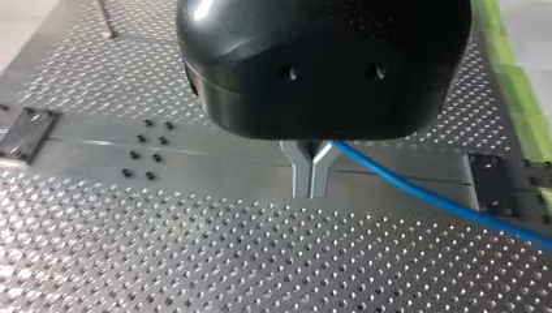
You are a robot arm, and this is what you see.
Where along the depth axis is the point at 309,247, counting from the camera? 46.1 centimeters.
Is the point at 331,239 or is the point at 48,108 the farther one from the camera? The point at 48,108, I'd say.
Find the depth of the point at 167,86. Looks like 61.3 centimeters.
